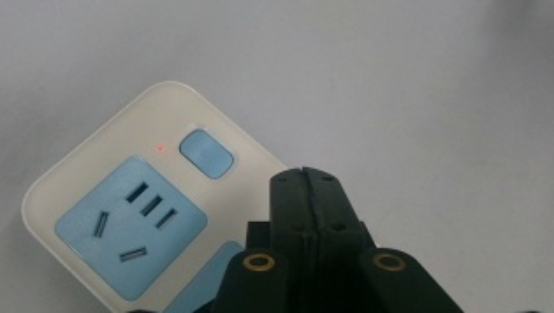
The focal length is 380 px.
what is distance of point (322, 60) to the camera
19.1 cm
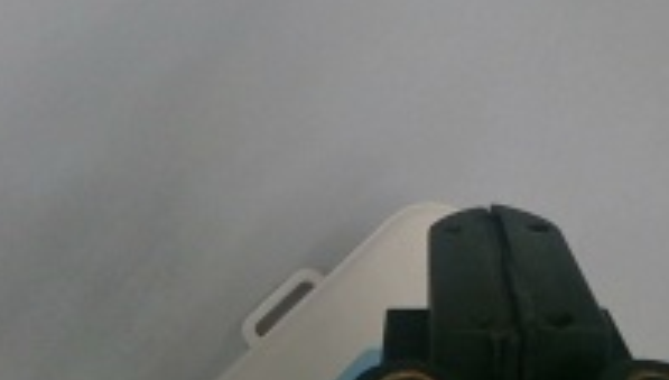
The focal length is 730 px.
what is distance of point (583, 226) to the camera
17.6 cm
